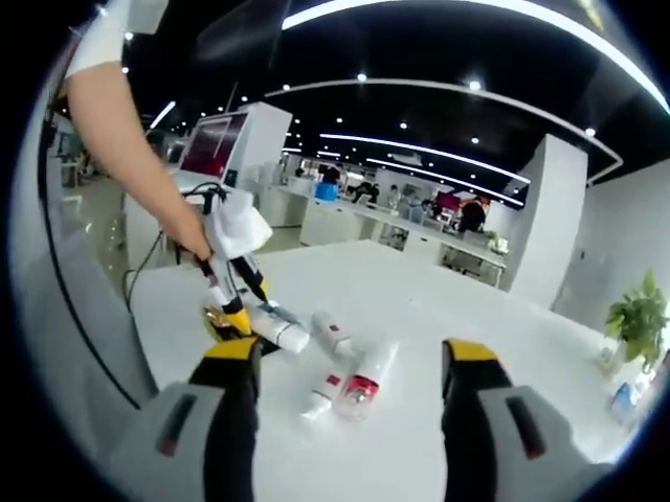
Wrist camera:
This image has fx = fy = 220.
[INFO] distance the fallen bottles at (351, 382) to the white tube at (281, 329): 12.8 cm
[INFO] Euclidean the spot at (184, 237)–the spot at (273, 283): 28.5 cm
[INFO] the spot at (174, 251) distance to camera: 144.5 cm
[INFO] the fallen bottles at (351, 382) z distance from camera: 23.3 cm
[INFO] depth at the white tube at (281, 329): 29.6 cm
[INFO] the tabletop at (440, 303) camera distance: 60.6 cm
